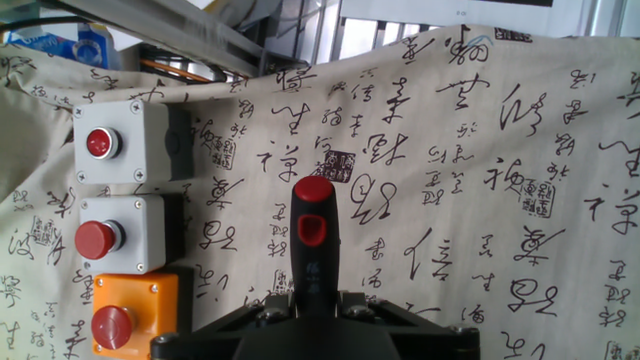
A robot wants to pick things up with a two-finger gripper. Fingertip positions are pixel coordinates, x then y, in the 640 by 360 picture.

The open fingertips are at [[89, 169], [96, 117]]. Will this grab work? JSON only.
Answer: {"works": false, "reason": "too_narrow"}

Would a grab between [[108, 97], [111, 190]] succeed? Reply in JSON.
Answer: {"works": true}

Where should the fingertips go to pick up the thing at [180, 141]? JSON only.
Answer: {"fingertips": [[112, 189], [116, 98]]}

